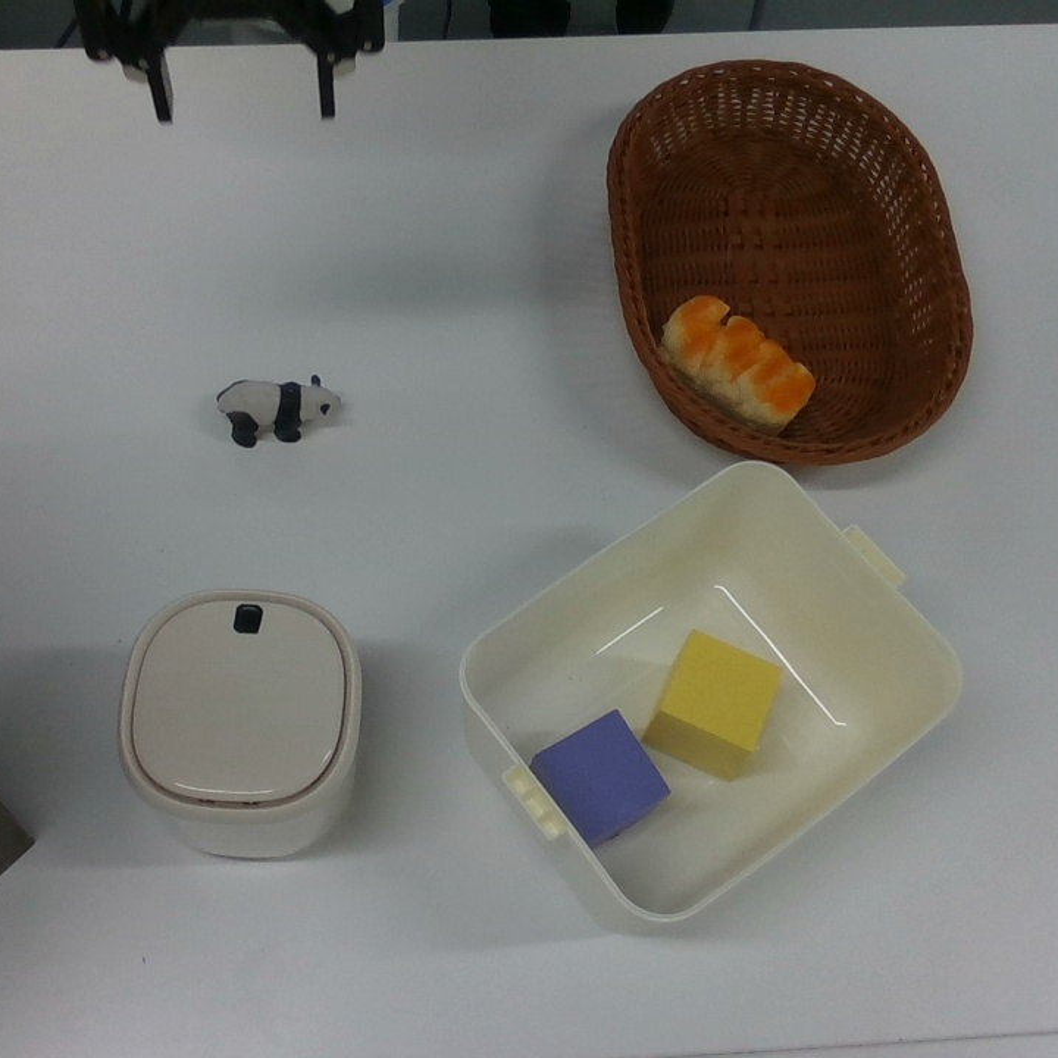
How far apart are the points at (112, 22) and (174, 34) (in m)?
0.039
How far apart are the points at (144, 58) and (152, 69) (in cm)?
1.0
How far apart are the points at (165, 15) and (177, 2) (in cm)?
1.0
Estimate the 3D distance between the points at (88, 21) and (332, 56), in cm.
11.5
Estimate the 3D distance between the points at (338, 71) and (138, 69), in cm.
9.8
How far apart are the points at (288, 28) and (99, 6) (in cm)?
8.7
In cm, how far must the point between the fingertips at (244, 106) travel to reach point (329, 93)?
4.7
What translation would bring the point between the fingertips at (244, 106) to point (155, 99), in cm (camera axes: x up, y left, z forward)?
-0.3, 4.2, -2.2
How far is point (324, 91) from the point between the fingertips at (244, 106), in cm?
4.8
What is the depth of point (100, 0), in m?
0.601
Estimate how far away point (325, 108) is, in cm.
66.9
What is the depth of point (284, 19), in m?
0.610
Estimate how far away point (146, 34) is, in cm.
61.5
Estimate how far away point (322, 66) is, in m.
0.644
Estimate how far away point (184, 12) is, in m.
0.603
